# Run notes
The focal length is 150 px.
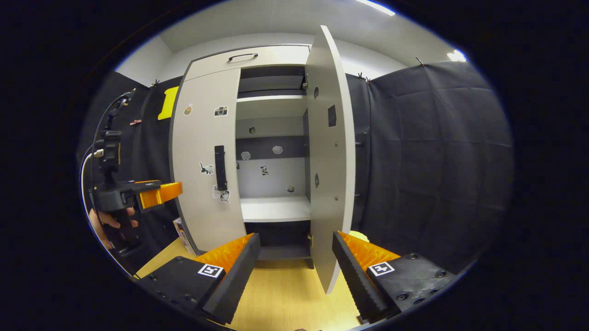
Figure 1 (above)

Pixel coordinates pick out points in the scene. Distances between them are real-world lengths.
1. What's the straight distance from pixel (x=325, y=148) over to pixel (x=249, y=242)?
~22.8 centimeters
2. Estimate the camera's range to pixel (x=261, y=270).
~46.7 centimeters
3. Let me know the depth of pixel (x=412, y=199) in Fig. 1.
~70.3 centimeters
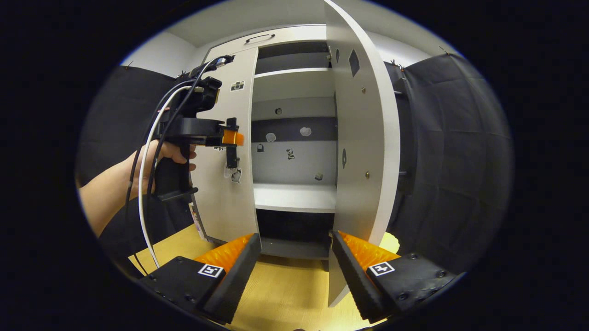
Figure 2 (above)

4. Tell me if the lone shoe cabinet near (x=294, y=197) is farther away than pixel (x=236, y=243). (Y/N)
Y
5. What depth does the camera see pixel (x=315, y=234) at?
~50.3 centimeters
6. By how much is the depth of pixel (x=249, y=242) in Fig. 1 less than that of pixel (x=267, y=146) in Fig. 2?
50.3 centimeters
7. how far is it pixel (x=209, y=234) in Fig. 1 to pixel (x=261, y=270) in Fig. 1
~27.9 centimeters
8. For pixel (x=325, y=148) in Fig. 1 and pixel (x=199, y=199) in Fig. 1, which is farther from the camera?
Pixel (x=199, y=199) in Fig. 1
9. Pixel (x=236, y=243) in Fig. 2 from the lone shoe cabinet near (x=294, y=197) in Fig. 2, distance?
~33.8 centimeters
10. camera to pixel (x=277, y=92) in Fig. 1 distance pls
~66.2 centimeters
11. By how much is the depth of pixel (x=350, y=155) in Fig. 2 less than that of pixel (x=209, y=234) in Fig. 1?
21.4 centimeters
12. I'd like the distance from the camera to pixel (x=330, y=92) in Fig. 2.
~50.3 centimeters
